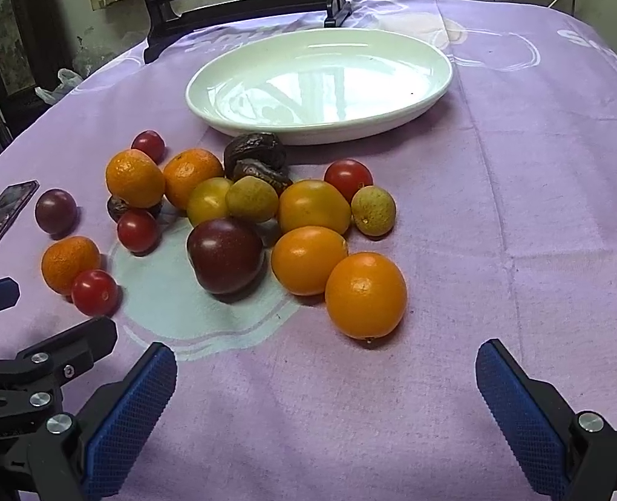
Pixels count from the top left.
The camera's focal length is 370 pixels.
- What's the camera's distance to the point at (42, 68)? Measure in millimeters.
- 1165 millimeters
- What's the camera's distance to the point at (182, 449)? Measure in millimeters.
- 146 millimeters
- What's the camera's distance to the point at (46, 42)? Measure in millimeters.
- 1145 millimeters
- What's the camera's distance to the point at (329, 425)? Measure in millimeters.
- 146 millimeters
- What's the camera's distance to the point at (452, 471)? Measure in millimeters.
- 122 millimeters
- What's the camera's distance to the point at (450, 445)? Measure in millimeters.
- 130 millimeters
